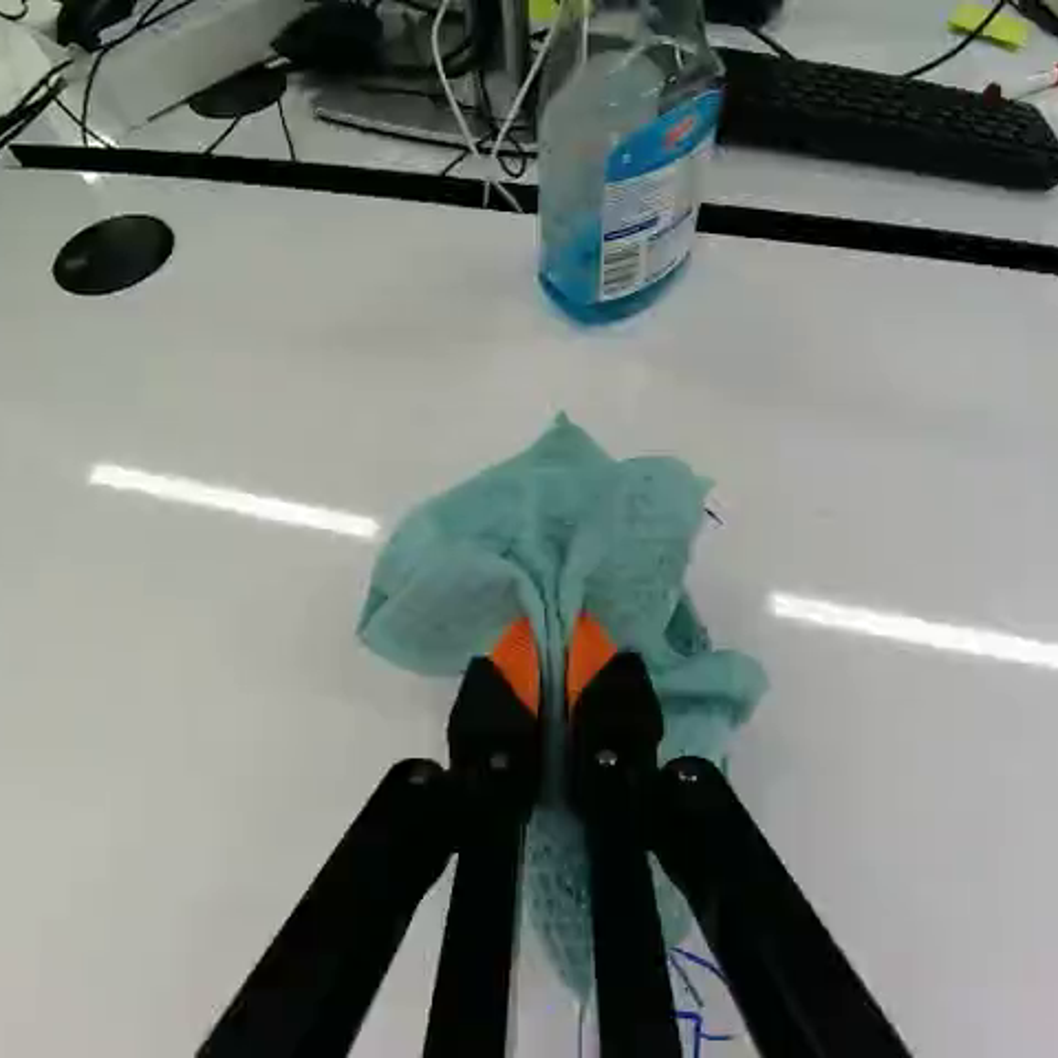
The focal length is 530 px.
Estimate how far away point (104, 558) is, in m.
0.289
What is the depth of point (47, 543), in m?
0.292
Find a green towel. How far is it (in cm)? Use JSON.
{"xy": [596, 519], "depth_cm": 15.6}
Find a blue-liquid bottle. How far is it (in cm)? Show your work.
Location: (629, 186)
Opposite edges: (536, 160), (704, 160)
Span in pixels = 704 − 536 = 168 px
Actual span ≈ 9.5 cm
Depth = focal length × actual span / span in pixels = 530 × 9.5 / 168 = 30.0 cm
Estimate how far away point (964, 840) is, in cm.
23.2
